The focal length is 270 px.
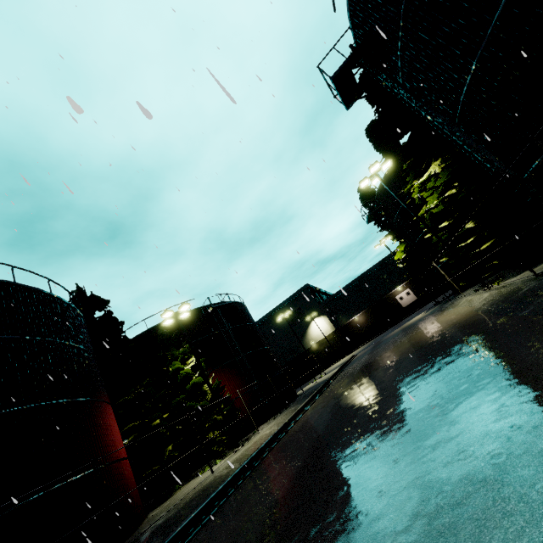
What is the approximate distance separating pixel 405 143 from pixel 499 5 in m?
11.7

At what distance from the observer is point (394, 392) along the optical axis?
754 cm

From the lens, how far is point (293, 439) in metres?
10.0

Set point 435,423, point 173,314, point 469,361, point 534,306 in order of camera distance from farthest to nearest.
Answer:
point 173,314
point 534,306
point 469,361
point 435,423

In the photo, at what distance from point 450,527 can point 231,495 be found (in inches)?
298

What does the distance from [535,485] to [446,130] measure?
539 inches

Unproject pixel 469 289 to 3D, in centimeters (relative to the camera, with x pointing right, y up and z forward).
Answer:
(1626, -150, 2228)

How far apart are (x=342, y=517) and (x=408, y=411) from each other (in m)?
2.84

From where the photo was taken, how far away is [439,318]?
1767cm

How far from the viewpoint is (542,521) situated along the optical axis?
6.36 feet

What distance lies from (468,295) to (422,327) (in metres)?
3.62

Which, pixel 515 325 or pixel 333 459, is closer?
pixel 333 459

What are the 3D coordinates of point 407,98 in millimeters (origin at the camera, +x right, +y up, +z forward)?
(5729, 7264, 11422)

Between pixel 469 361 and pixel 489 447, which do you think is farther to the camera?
pixel 469 361

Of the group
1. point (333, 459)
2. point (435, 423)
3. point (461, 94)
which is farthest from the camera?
point (461, 94)

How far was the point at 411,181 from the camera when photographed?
1898 cm

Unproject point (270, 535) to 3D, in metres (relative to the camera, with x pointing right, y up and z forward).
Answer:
(-0.02, -4.11, 4.22)

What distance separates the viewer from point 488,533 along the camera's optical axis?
82.8 inches

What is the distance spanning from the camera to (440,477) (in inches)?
120

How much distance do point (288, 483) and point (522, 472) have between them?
4865mm

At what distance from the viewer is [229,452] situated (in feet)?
60.3

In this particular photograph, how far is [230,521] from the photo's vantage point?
5.95m

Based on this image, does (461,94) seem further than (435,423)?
Yes
